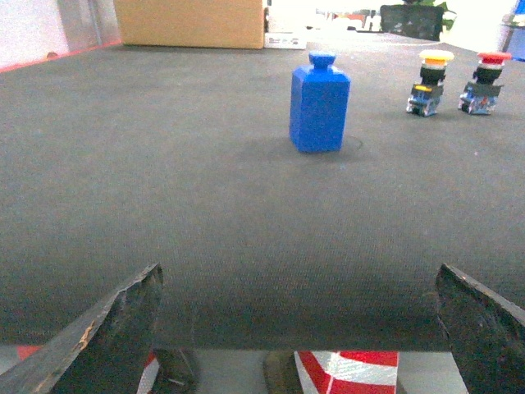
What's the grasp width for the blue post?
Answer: Approx. 54 mm.
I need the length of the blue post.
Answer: Approx. 92 mm.
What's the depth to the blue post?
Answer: Approx. 300 mm.
